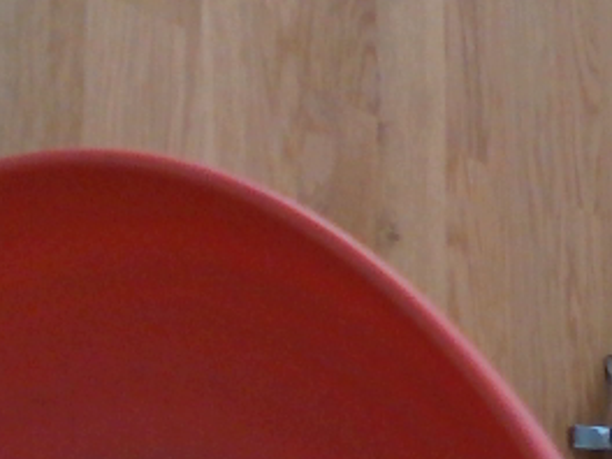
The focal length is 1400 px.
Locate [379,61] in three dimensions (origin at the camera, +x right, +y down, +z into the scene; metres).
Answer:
(0.028, -0.065, 0.546)

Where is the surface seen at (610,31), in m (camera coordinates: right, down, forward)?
(0.160, -0.104, 0.740)

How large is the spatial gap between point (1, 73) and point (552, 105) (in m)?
0.350

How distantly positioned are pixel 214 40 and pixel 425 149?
0.135m

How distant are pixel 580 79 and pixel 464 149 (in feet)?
0.430

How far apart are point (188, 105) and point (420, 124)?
0.478ft

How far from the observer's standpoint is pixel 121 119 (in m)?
0.423

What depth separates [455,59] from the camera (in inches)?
23.50

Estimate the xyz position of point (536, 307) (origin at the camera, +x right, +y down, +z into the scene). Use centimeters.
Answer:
(10.5, 3.5, 63.7)

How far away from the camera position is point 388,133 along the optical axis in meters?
0.546

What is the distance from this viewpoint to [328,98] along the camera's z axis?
514mm

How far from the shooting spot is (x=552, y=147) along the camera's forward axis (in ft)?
2.191

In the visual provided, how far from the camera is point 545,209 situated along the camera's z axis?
2.146 feet

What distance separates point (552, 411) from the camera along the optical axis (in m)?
0.641

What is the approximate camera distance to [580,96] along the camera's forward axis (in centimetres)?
69.9

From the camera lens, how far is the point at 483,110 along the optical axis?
2.014 ft

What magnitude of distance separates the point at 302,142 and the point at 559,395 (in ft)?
0.722
